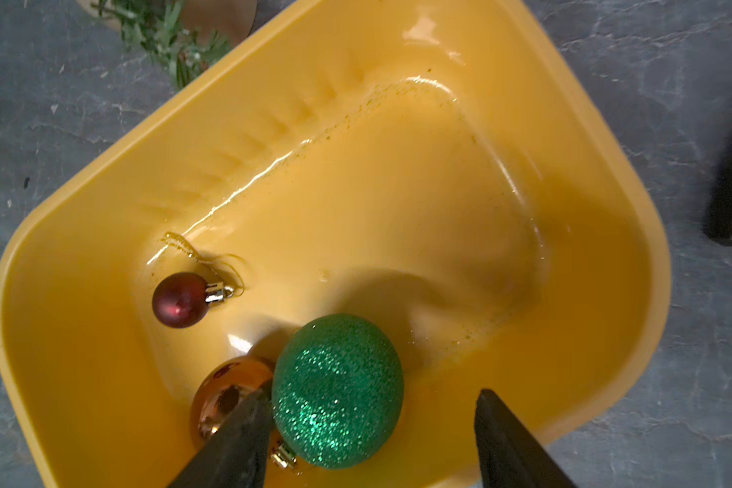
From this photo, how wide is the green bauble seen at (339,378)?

approx. 2.1 in

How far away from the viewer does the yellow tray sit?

approx. 7.1 in

